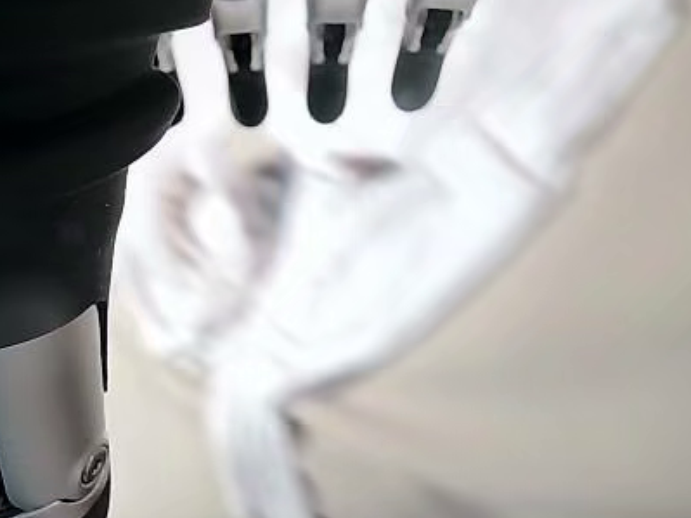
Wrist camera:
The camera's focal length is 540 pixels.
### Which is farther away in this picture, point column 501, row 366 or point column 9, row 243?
Point column 501, row 366.

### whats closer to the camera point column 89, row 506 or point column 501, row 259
Point column 89, row 506.

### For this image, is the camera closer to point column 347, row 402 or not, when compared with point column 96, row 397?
No.

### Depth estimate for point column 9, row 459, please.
Approximately 74 mm.

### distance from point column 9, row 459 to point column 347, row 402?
Approximately 360 mm.

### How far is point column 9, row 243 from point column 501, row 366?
Approximately 341 mm.

